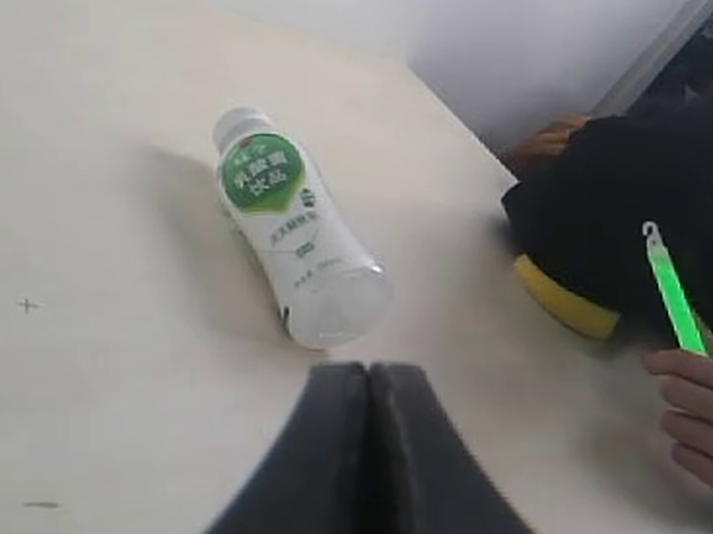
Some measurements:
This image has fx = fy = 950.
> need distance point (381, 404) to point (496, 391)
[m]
roughly 0.563 meters
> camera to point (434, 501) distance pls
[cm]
roughly 8.6 centimeters
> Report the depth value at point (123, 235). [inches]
roughly 20.7 inches
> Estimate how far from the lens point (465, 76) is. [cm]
roughly 127.7 centimeters
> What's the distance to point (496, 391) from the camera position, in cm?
roughly 65.6 centimeters
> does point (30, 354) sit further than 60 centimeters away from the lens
nope
